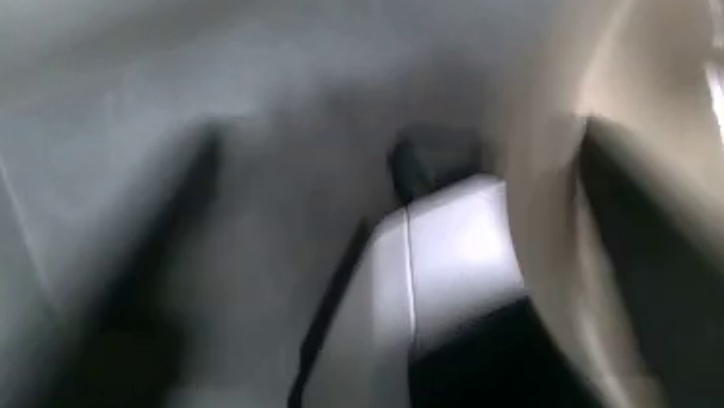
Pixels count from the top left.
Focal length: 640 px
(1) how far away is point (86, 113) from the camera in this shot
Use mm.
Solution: 608 mm
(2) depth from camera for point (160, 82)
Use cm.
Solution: 61.3 cm
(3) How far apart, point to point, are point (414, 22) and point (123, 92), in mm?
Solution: 296 mm
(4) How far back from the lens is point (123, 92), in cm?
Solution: 60.9 cm
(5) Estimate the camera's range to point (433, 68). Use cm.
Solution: 64.4 cm
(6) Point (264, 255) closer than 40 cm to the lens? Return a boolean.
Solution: false
